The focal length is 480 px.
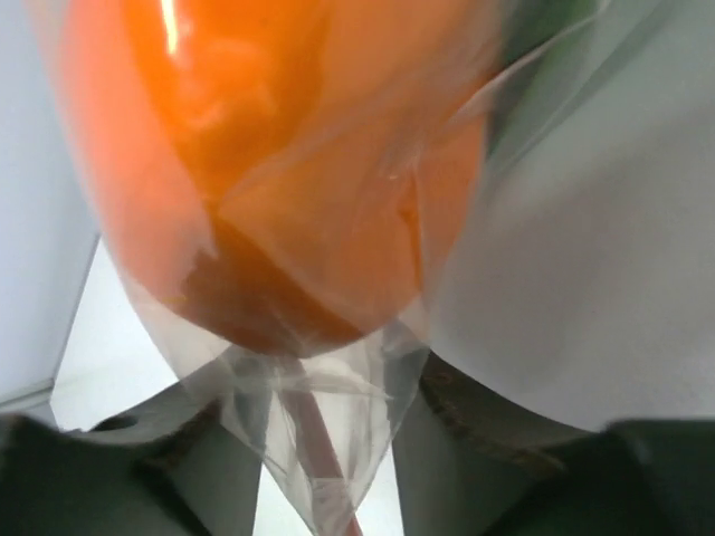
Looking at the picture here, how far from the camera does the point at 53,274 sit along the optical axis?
0.447m

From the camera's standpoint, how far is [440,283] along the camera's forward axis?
15.9 cm

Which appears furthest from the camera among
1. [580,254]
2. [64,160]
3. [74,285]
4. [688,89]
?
[74,285]

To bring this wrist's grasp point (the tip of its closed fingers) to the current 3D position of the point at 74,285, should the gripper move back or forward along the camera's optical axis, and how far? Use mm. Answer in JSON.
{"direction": "forward", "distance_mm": 330}

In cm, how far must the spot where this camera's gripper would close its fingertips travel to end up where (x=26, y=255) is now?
37.9

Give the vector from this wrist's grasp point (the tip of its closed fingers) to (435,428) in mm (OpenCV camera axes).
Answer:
(23, 8, -76)

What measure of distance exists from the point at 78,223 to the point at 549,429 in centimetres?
42.6

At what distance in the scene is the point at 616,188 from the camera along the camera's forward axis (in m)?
0.118

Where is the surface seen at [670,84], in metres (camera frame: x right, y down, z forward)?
(0.067, -0.040, 0.106)

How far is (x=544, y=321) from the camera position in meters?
0.137

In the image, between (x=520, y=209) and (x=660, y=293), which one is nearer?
(x=660, y=293)

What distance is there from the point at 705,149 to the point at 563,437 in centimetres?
8.0

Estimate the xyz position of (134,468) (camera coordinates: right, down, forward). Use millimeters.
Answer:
(-21, 18, 43)

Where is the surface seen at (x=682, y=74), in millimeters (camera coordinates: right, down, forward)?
(68, -41, 105)

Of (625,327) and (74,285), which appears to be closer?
(625,327)

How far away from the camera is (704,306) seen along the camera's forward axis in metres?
0.110

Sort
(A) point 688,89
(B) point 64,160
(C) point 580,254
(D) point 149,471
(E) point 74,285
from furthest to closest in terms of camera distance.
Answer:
(E) point 74,285 → (B) point 64,160 → (C) point 580,254 → (A) point 688,89 → (D) point 149,471

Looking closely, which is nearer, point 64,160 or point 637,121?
point 637,121

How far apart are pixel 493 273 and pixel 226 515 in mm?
100

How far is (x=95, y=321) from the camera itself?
0.472 m

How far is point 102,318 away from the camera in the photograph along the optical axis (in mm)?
452

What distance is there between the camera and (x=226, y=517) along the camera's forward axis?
0.077 meters

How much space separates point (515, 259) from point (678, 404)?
0.052 meters

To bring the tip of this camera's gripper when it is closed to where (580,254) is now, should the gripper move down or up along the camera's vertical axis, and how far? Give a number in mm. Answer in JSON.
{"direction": "up", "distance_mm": 20}

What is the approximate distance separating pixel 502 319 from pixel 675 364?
4.4 cm

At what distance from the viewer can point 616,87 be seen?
0.114 m

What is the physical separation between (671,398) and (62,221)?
1.383ft
